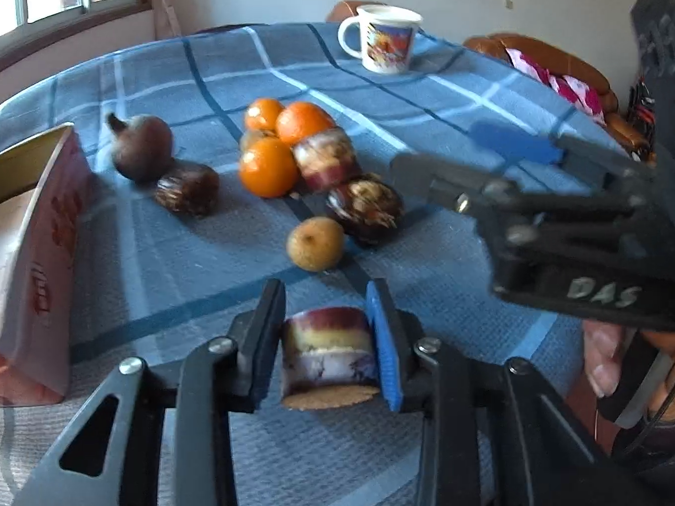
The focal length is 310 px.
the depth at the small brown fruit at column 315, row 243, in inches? The small brown fruit at column 315, row 243 sits about 5.4 in away.
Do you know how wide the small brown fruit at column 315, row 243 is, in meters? My estimate is 0.027 m.
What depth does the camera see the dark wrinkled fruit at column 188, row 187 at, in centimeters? About 15.8 cm.
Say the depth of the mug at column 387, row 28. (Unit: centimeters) It's roughly 36.7 cm from the lens.
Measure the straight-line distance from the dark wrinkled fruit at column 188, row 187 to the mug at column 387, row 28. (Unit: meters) About 0.361 m, straight-line.
